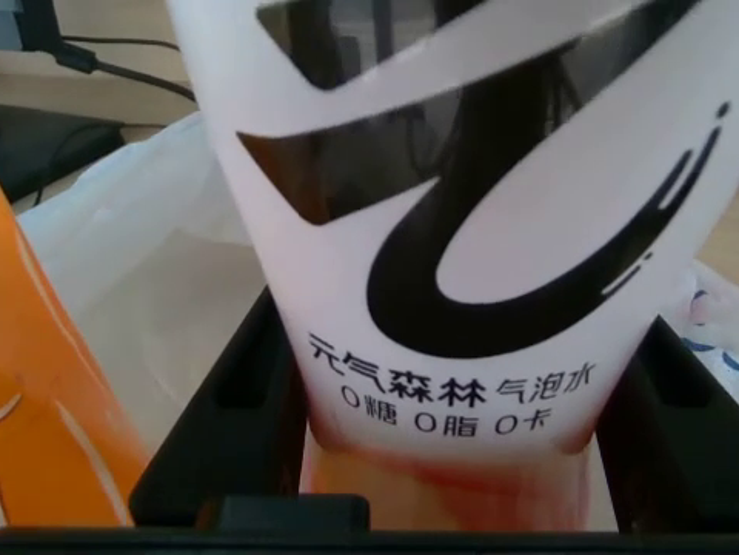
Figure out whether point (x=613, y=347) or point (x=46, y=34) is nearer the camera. Point (x=613, y=347), it seems.
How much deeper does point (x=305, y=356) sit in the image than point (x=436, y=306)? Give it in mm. It's 20 mm farther away.
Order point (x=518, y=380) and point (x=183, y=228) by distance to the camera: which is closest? Point (x=518, y=380) is closer to the camera.
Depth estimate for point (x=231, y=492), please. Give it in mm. 69 mm.
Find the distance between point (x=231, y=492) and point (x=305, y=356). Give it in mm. 22 mm or so.
